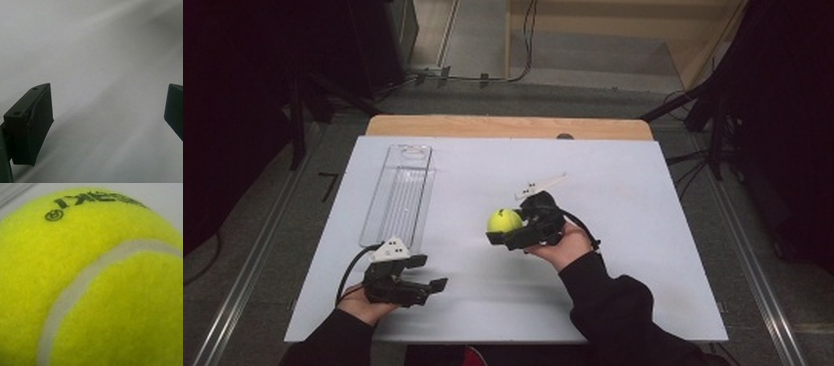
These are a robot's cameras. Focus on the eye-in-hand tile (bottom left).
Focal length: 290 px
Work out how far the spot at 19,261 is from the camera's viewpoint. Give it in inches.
The spot at 19,261 sits about 2.4 in away.
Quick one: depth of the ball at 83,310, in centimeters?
5.7 cm, roughly.
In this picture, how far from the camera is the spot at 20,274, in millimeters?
Looks like 60 mm.
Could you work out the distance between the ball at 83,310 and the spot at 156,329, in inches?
About 0.7 in, straight-line.
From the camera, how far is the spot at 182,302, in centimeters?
Looks like 6.7 cm.
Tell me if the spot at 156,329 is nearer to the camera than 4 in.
yes
